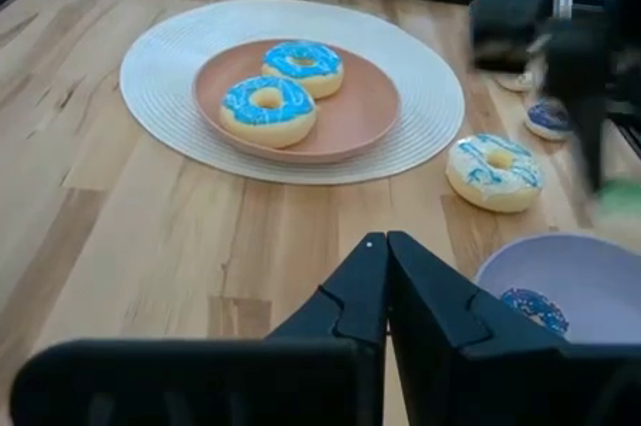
Side to side, the width of the teal-iced donut at pixel [495, 171] is about eight centimetres.
From where the picture was taken, the teal-iced donut at pixel [495, 171] is about thirty-eight centimetres away.
